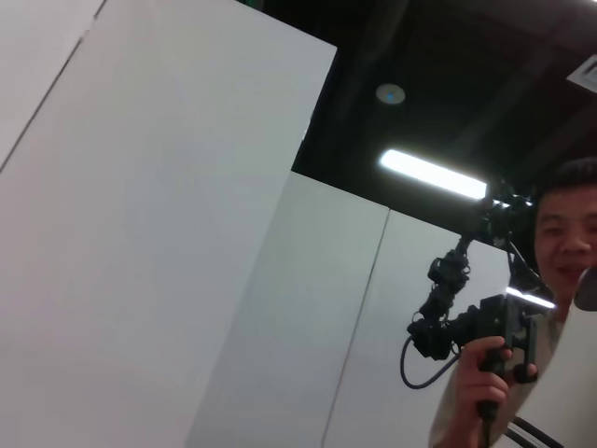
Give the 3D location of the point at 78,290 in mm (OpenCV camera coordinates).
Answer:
(-292, 87, 783)

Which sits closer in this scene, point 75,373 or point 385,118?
point 75,373

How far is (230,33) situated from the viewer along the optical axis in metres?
0.987

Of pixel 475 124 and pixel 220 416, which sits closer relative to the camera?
pixel 220 416

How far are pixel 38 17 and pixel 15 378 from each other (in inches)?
18.82

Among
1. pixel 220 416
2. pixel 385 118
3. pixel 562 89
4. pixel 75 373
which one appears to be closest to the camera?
pixel 75 373

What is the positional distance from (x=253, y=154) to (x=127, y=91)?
22.0 cm

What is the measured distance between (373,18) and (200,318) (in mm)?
2384

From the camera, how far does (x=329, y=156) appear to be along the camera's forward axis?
14.486 feet

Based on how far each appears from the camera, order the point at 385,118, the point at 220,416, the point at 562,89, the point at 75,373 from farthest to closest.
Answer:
the point at 385,118 → the point at 562,89 → the point at 220,416 → the point at 75,373

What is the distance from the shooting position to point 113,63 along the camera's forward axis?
0.909 meters

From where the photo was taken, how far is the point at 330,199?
1.608 m

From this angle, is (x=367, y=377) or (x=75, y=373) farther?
(x=367, y=377)

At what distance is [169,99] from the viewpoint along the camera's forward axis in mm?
914

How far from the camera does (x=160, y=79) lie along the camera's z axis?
92.2cm

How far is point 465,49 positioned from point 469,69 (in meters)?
0.180

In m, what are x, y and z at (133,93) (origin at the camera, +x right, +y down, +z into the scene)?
(-0.250, -0.210, 0.902)

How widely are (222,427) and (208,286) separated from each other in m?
0.652

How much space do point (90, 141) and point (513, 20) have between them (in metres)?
2.638

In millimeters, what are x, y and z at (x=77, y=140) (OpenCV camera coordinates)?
(-319, -129, 852)

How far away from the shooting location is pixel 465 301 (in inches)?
61.75

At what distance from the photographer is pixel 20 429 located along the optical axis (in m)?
0.709

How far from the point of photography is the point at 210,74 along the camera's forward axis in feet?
3.111
